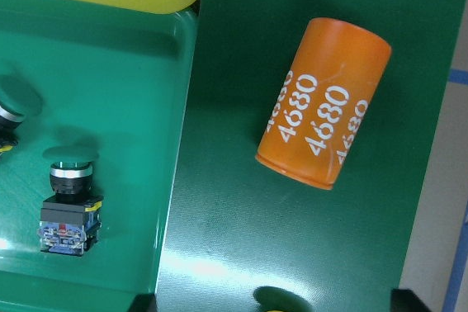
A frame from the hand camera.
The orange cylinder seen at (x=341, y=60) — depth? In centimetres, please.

17.7 cm.

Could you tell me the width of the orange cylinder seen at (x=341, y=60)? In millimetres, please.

The orange cylinder seen at (x=341, y=60): about 43 mm.

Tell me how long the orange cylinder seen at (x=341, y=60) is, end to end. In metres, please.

It's about 0.076 m long.

